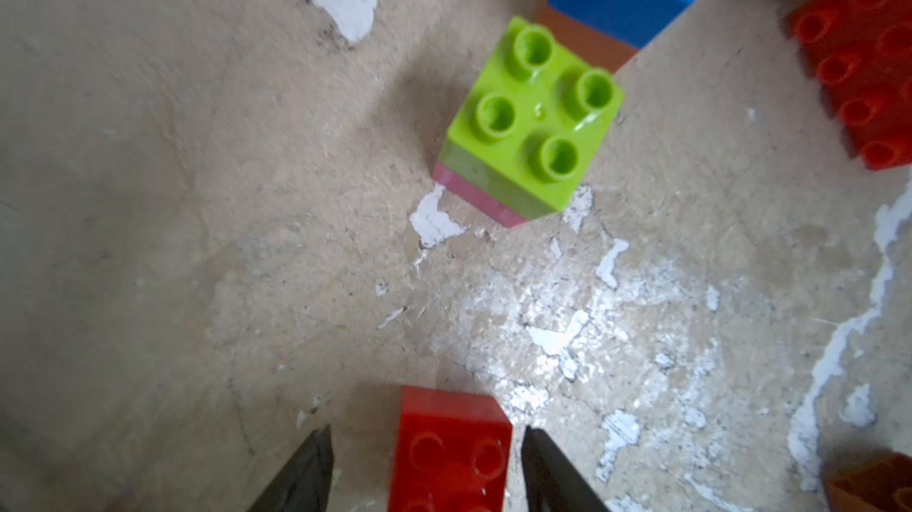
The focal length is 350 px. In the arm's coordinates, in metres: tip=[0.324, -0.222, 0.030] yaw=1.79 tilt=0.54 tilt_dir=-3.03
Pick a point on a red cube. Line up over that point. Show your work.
Red cube: pixel (454, 432)
Where the gripper would land: (432, 450)
Error right in the image ~ 0.005 m
Error up in the image ~ 0.004 m
Image right, in the arm's axes = (cos(yaw), sin(yaw)) = (cos(1.79), sin(1.79)) = (-0.217, 0.976)
Image up, in the arm's axes = (-sin(yaw), cos(yaw)) = (-0.976, -0.217)
Move = error right * image right + error up * image up = 0.005 * (-0.217, 0.976) + 0.004 * (-0.976, -0.217) = (-0.005, 0.004) m
Target = tip + move = (0.324, -0.222) + (-0.005, 0.004) = (0.319, -0.218) m
Length of the move = sqrt((-0.005)**2 + 0.004**2) = 0.006 m
Lined up before moving (within 0.02 m)? 0.006 < 0.02, so yes
